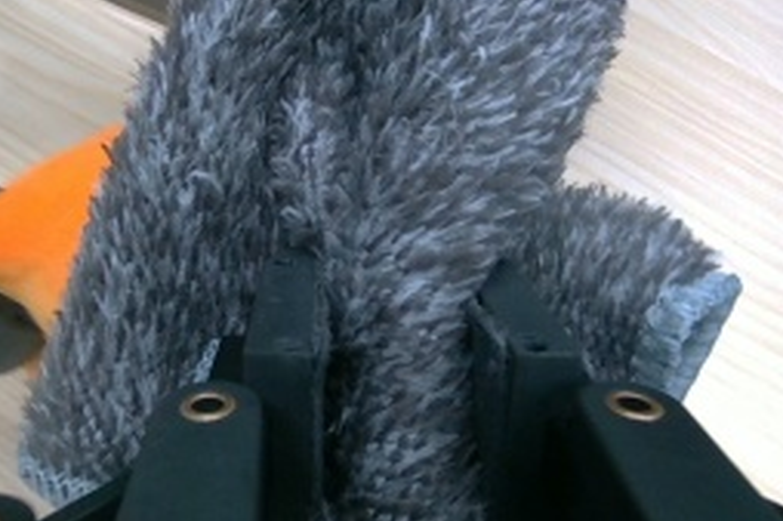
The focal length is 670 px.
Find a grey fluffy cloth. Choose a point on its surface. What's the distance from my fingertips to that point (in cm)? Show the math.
Where the fingertips would meet: pixel (378, 307), depth ≈ 11.2 cm
Grey fluffy cloth: pixel (399, 72), depth ≈ 8.8 cm
Ahead = object depth − fingertip depth = 8.8 − 11.2 = -2.4 cm
Right of the fingertips ≈ 0.1 cm
Down from the fingertips ≈ -3.3 cm
Straight-line distance = √(ahead² + right² + down²) = √((-2.4)² + 0.1² + (-3.3)²) = 4.1 cm
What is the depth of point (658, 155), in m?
0.297
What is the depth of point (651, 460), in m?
0.061
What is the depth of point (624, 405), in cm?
7.2
